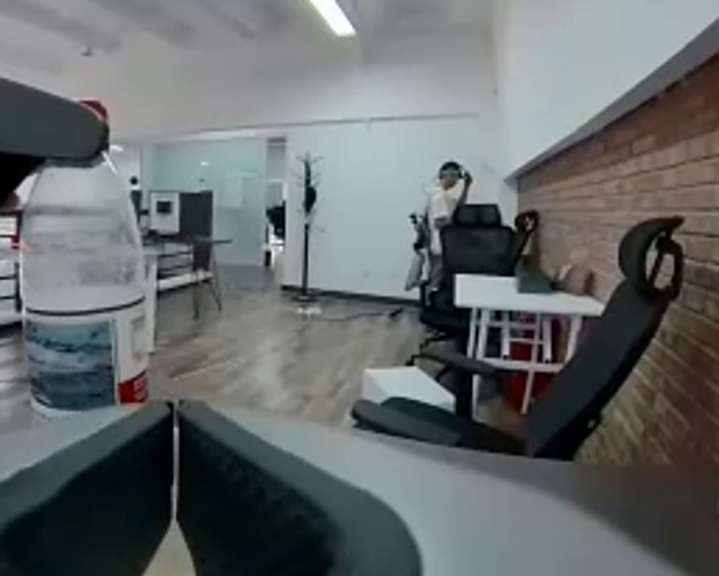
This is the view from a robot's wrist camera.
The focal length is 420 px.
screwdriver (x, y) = Can't see any screwdriver.
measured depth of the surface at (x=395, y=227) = 5.03 meters.
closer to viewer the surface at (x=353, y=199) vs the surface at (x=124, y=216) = The surface at (x=124, y=216).
